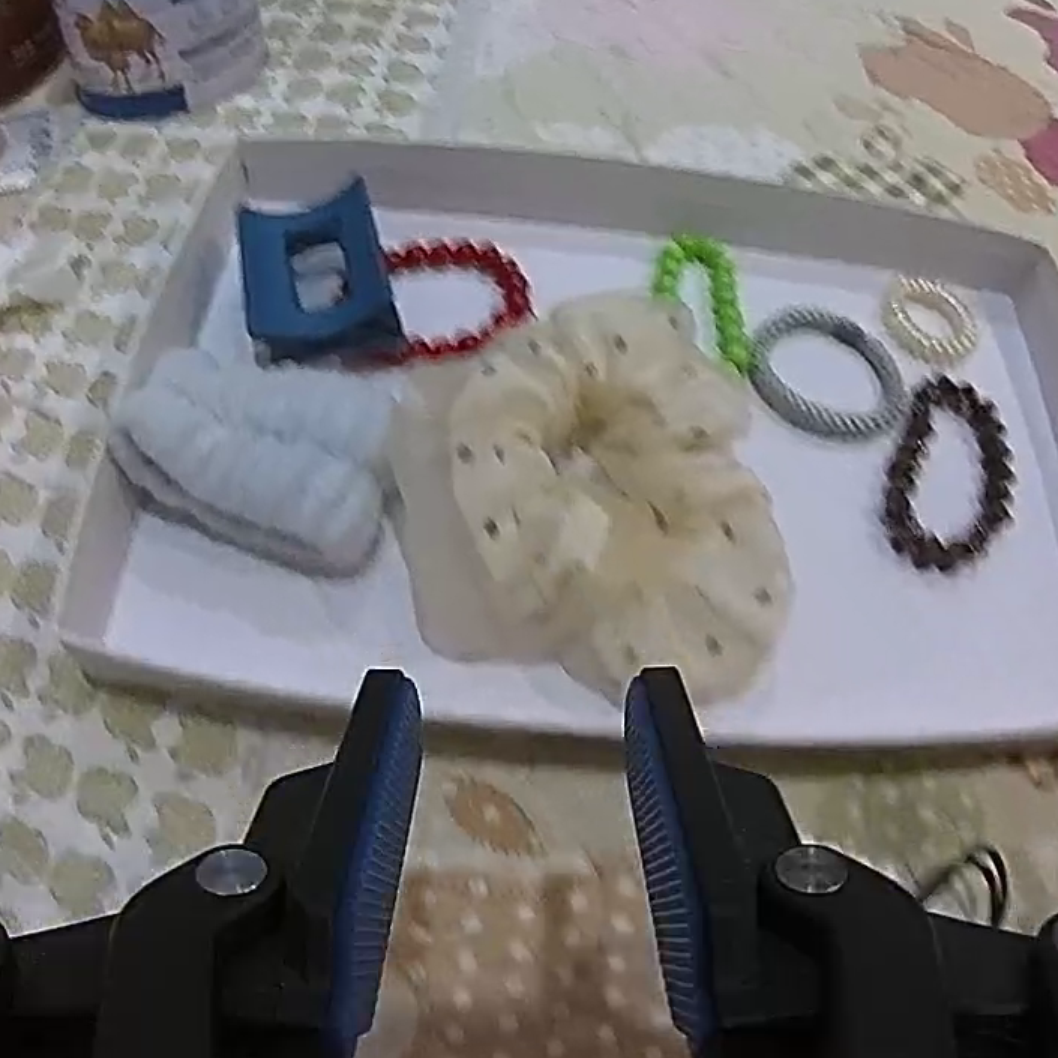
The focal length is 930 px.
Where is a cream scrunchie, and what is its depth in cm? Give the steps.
Location: (613, 525)
Opposite edges: (460, 540), (754, 475)
Apparent size = sqrt((754 - 460)^2 + (540 - 475)^2) = 301 px
Physical size: about 8.6 cm
Depth = focal length * physical size / apparent size = 930 * 8.6 / 301 = 26.6 cm
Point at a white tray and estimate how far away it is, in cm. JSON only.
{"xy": [1054, 641], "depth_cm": 27.4}
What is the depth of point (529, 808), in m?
0.24
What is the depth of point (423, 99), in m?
0.40
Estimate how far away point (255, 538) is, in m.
0.26
